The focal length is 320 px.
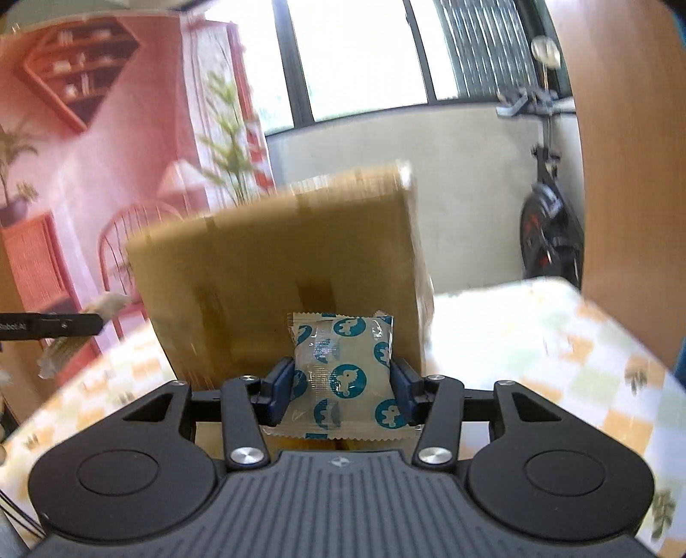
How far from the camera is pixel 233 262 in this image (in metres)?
0.254

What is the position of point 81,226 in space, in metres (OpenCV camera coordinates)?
(-0.886, -0.200, 0.809)

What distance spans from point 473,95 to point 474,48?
0.339 meters

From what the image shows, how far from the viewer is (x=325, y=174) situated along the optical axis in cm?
163.3

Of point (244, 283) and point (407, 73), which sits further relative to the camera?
point (407, 73)

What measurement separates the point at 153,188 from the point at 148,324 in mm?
636

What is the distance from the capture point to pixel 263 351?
27.8cm

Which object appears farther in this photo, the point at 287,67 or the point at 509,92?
the point at 287,67

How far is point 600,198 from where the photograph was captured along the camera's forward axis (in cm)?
36.3

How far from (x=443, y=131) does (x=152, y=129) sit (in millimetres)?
1349

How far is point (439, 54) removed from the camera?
142.1 cm

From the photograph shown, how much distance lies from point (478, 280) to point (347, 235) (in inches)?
65.35

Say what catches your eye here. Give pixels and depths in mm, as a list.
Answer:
- blue-print snack pouch (343, 374): 130 mm

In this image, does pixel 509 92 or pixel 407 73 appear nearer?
pixel 509 92

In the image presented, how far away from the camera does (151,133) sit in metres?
0.976

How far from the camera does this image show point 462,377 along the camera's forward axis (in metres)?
0.323

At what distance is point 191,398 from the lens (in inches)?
3.24

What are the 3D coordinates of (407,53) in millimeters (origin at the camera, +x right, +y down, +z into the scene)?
(377, -1311, 1439)
